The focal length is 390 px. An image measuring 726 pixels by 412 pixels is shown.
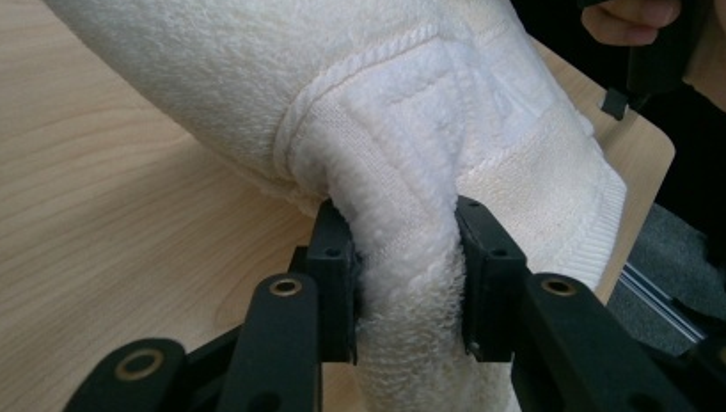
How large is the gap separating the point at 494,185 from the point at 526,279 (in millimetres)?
54

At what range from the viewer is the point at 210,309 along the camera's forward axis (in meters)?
0.160

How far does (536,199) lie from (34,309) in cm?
18.8

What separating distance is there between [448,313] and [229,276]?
11.6cm

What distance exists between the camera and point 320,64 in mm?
84

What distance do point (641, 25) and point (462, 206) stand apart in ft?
0.604

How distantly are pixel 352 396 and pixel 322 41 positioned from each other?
0.135m

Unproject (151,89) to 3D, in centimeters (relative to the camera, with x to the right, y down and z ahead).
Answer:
(-4.7, -2.6, 8.4)

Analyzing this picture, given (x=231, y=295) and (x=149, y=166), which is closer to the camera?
(x=231, y=295)

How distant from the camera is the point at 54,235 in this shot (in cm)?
15.8

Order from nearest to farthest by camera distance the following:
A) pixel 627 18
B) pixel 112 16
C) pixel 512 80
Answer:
1. pixel 112 16
2. pixel 512 80
3. pixel 627 18

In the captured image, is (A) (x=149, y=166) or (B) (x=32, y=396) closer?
(B) (x=32, y=396)

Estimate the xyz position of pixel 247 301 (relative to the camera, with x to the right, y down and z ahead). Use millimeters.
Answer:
(-50, 41, 166)

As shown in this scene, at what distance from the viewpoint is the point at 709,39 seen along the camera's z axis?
0.666 ft

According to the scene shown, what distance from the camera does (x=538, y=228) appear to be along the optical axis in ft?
0.433

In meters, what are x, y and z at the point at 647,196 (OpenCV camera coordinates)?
(0.215, -0.007, 0.291)

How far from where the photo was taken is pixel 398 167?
0.085 metres

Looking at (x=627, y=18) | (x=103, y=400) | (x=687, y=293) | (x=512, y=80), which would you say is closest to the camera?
(x=103, y=400)

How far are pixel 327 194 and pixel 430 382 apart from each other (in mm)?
50

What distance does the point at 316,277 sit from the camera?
76 mm

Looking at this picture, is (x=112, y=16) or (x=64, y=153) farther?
(x=64, y=153)

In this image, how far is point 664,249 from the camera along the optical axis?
130.0cm

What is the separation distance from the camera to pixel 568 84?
35.5cm
